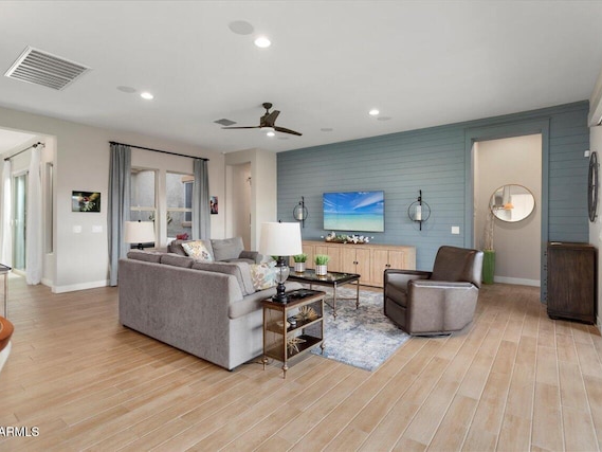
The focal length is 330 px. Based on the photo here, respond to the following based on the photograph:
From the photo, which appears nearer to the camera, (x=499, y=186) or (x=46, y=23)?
(x=46, y=23)

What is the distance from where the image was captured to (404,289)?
3926 millimetres

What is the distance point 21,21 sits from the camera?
9.51 feet

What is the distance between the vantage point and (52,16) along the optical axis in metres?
2.82

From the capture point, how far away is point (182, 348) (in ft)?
10.5

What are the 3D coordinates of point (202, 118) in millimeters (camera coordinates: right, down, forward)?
(-1644, -1803, 5606)

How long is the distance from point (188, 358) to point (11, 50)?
353 cm

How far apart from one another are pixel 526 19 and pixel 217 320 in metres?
3.64

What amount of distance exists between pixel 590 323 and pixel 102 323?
598cm

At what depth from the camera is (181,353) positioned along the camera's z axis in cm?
325

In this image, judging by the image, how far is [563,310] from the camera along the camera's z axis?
4.17 metres

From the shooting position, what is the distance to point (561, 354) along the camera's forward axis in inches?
125

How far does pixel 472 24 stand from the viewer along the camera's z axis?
2.89 m

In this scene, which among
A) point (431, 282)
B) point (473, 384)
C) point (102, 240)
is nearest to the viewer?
point (473, 384)

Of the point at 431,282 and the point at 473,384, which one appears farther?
the point at 431,282

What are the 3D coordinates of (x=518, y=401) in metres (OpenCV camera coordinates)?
(1.55, 1.25, 2.37)

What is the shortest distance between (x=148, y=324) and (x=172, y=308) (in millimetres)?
543

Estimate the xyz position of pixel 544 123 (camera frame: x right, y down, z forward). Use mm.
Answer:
(3680, -1552, 5049)

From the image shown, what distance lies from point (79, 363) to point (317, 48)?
3.68 meters

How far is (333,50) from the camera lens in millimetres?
3337

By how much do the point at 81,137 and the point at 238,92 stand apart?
3.51m

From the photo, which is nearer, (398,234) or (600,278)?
(600,278)

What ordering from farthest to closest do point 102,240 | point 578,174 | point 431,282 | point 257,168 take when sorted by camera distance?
point 257,168 > point 102,240 > point 578,174 > point 431,282
